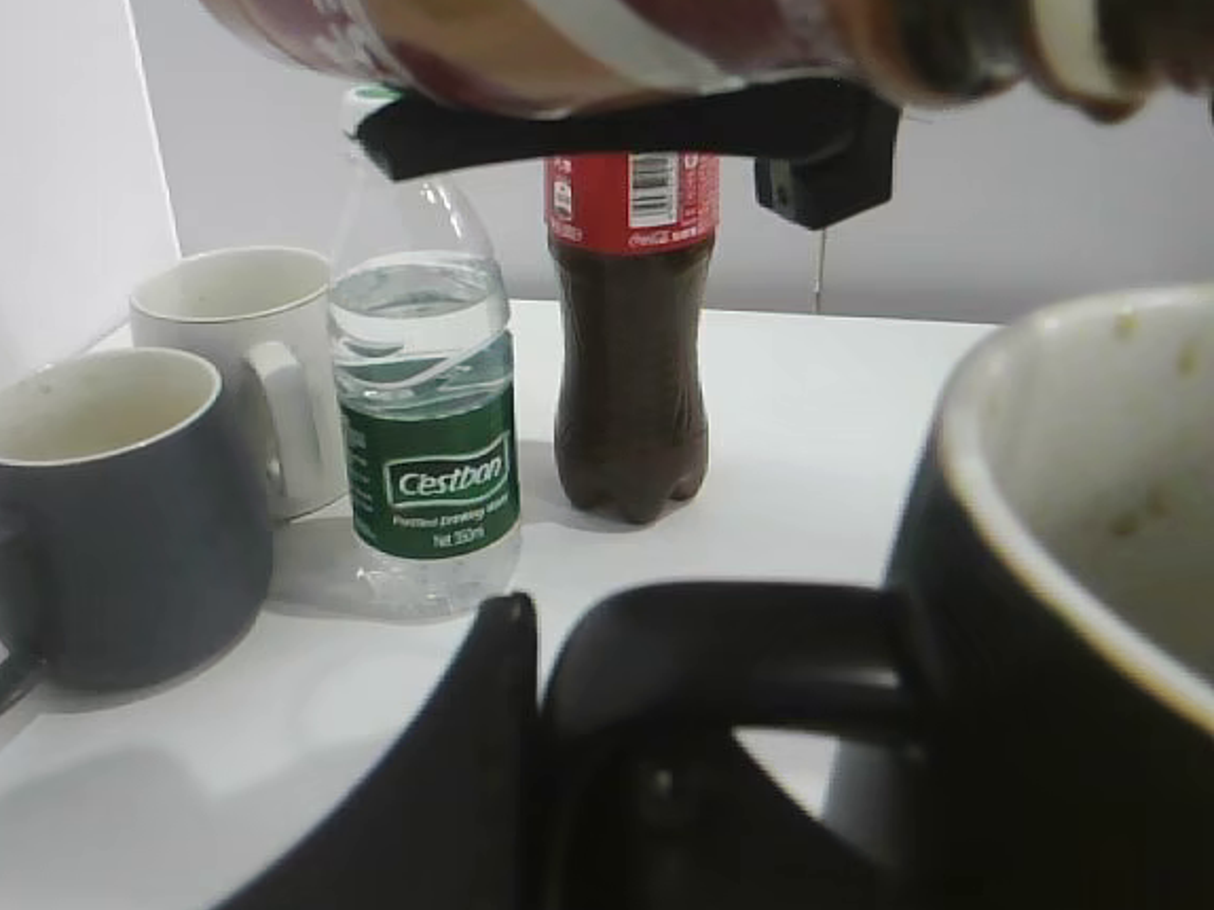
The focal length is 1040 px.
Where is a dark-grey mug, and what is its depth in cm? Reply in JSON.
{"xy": [96, 517], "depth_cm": 30.4}
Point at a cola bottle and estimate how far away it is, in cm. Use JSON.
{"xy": [627, 326], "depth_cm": 37.9}
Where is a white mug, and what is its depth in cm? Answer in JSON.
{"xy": [252, 375], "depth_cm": 38.2}
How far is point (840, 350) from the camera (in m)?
0.542
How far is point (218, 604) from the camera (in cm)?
33.8
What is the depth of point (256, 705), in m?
0.328
